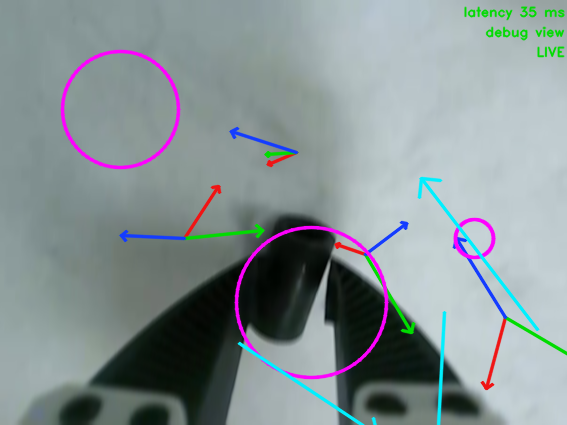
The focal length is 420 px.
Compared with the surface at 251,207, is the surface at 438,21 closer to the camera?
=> yes
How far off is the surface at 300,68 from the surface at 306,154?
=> roughly 0.022 m
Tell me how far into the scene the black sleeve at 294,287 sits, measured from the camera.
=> roughly 0.117 m
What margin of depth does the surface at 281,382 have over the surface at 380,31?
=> roughly 0.045 m
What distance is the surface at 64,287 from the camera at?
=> roughly 0.138 m
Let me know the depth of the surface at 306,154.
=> roughly 0.116 m
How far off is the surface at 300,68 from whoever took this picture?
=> roughly 0.107 m
